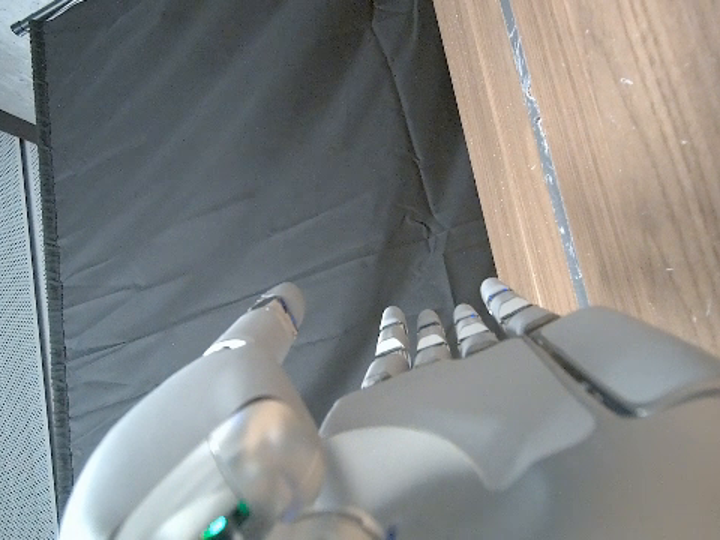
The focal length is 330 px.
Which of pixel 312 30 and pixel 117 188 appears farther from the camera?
pixel 117 188

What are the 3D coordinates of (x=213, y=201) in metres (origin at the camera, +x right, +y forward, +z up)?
(-0.269, 0.641, 0.116)

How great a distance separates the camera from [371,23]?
0.607 metres

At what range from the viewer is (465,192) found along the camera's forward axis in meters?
0.525

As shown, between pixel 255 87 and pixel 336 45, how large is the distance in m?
0.168

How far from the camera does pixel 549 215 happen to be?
263 mm

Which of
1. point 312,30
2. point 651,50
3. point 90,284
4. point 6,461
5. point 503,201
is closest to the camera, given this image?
point 651,50

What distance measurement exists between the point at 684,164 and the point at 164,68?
0.856 metres

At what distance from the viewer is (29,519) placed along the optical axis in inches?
44.47

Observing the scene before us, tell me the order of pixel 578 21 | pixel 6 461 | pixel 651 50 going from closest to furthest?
1. pixel 651 50
2. pixel 578 21
3. pixel 6 461

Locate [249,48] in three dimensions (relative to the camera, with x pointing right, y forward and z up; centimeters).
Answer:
(-20.9, 66.5, 38.9)

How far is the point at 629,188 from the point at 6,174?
1.768m

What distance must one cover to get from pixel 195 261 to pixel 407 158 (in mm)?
418

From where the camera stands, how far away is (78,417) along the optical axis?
653 millimetres

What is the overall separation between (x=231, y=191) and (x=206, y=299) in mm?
187

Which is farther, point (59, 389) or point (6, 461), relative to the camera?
point (6, 461)

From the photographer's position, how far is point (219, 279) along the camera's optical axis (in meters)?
0.615

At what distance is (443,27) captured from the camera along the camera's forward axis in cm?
51.6

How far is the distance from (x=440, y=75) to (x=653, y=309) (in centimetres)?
51.3

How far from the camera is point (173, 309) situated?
632 mm

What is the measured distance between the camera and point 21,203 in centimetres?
127.4

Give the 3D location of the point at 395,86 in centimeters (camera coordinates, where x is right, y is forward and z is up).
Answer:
(6.2, 58.0, 29.0)

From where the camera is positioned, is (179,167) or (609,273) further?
(179,167)
